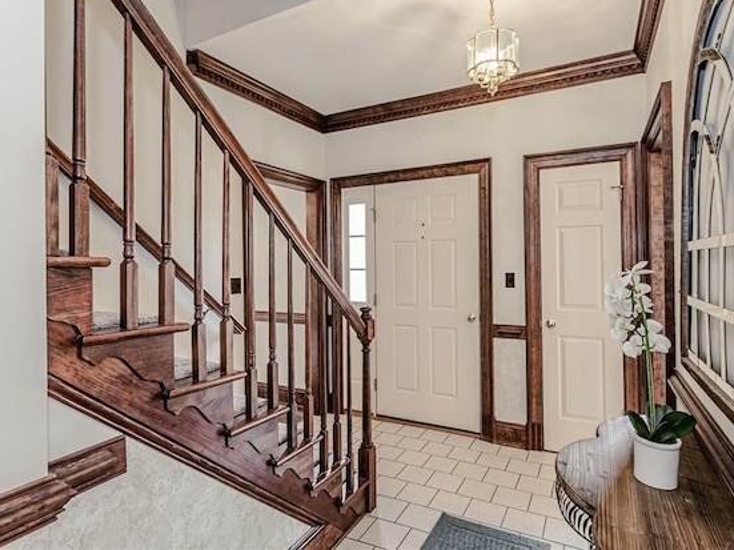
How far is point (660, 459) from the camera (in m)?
1.035
